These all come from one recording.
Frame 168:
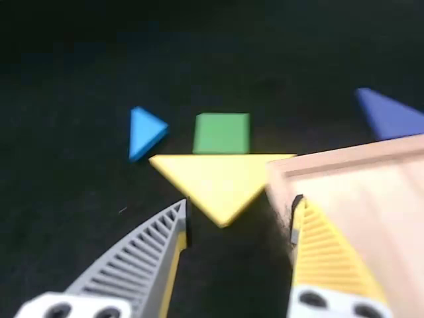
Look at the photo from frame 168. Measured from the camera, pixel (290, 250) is seventeen centimetres away.
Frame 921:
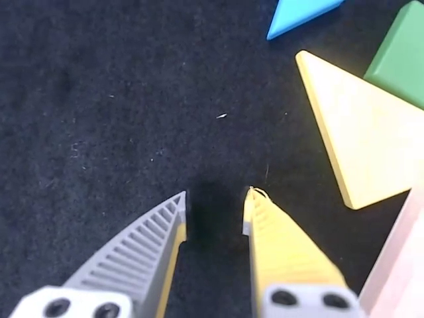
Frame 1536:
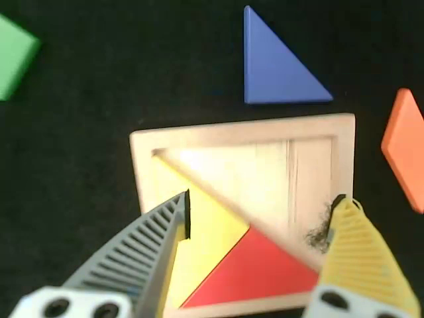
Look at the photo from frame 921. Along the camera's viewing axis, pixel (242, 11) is thirteen centimetres out.
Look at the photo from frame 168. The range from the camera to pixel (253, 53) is twenty-five centimetres.
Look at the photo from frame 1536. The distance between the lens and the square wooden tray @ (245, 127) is sixteen centimetres.
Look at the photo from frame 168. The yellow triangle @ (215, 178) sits nineteen centimetres from the camera.
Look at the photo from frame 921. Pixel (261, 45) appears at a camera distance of thirteen centimetres.
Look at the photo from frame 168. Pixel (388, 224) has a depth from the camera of seventeen centimetres.
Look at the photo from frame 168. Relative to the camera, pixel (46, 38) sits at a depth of twenty-nine centimetres.
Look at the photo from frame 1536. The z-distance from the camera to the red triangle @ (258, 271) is eighteen centimetres.
